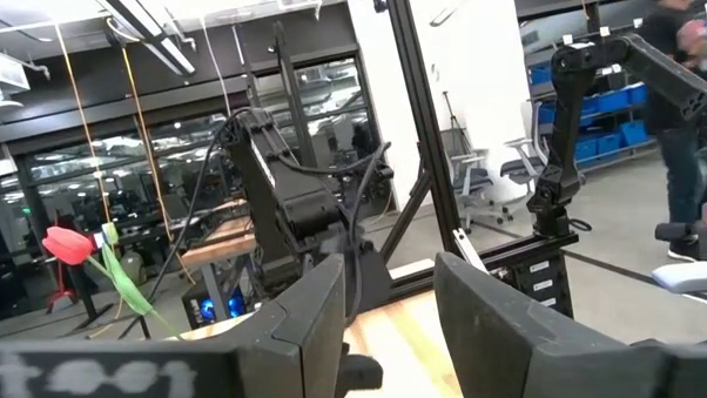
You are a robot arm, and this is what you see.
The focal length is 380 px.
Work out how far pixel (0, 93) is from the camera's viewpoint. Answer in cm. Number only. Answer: 384
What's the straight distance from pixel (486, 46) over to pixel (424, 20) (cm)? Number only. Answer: 76
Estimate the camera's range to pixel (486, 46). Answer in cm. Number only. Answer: 426
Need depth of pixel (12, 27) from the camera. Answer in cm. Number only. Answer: 359
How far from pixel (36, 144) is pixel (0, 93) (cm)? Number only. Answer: 56
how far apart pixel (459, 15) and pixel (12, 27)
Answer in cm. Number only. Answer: 444
